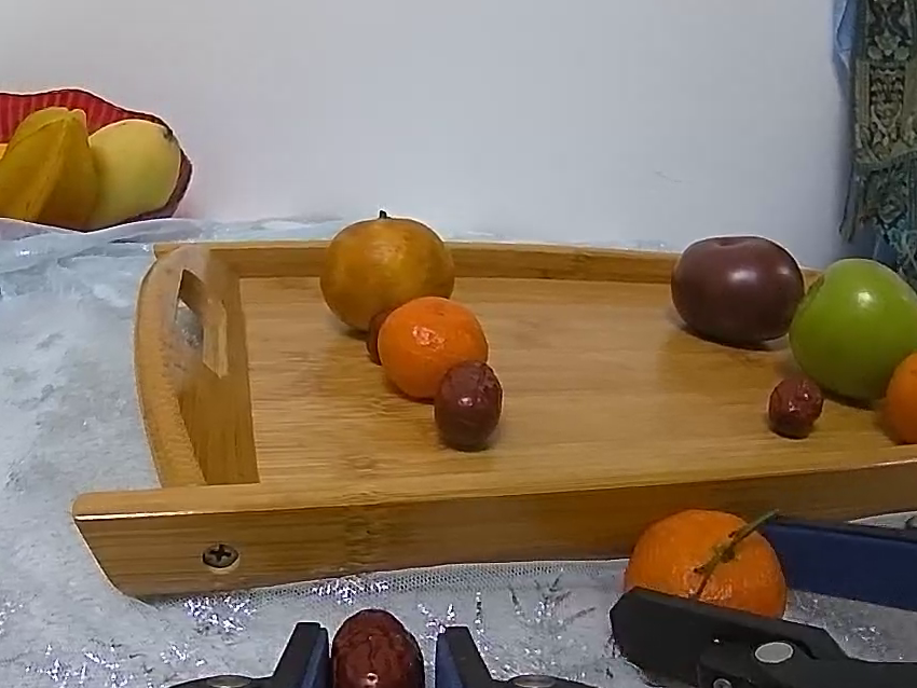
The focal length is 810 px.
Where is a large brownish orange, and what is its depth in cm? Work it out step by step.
Location: (380, 262)
Edge pixels: (321, 292), (442, 242)
Span in the image = √((442 - 321)² + (292 - 242)²) = 131 px
Real span ≈ 5.1 cm
Depth = focal length · real span / span in the image = 810 · 5.1 / 131 = 31.5 cm
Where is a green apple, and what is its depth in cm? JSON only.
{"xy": [859, 320], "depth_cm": 27.5}
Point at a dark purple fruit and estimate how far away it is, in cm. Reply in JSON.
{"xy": [733, 287], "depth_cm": 33.5}
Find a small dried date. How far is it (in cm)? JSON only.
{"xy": [373, 657], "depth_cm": 14.4}
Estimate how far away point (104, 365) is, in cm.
30.0
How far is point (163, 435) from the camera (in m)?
0.194
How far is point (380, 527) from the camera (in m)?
0.181
